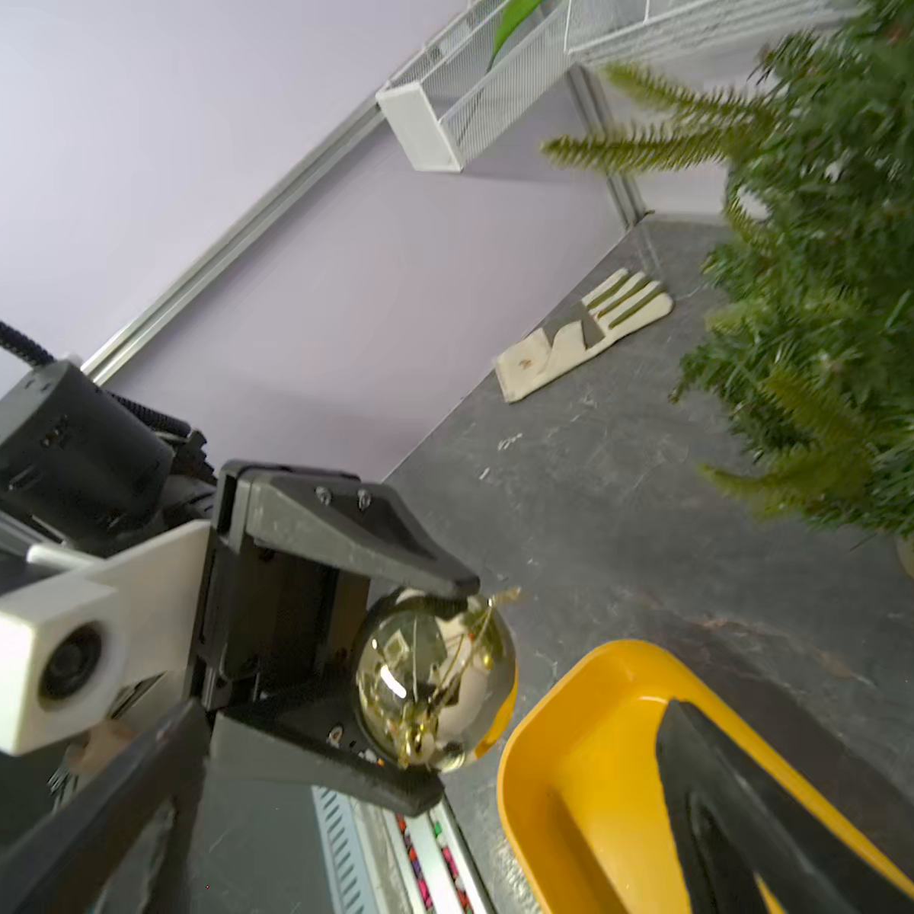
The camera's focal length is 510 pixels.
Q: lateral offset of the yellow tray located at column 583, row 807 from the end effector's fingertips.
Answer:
right: 0.117 m
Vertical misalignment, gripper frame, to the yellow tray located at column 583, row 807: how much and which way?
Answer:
down: 0.318 m
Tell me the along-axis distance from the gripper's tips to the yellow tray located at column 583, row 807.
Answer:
0.173 m
